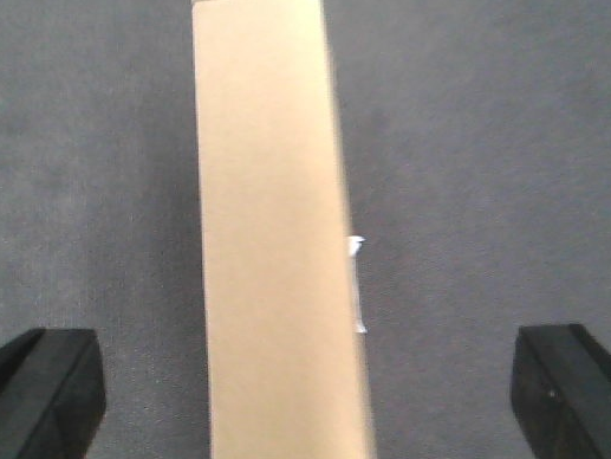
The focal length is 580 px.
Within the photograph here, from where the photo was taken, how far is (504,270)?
36.5 centimetres

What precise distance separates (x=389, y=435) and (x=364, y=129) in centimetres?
18.9

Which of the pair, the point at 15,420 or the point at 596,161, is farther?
the point at 596,161

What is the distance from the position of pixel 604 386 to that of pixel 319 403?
0.086 metres

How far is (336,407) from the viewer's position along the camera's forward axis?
0.162 m

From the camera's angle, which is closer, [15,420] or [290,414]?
[15,420]

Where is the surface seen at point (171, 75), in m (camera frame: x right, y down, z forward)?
(-0.091, -0.106, 0.395)

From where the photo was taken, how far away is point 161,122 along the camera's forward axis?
390mm

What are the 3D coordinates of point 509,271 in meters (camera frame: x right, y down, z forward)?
(0.126, 0.026, 0.364)

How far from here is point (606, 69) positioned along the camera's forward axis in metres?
0.385

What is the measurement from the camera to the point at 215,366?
0.167m

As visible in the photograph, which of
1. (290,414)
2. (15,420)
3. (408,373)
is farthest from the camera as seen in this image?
(408,373)

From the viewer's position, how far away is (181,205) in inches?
14.98

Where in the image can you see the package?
(273, 259)

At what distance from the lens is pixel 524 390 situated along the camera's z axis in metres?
0.107

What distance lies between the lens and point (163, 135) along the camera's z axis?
389mm

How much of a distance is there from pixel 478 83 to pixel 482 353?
0.570 ft

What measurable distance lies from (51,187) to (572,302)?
1.107 feet
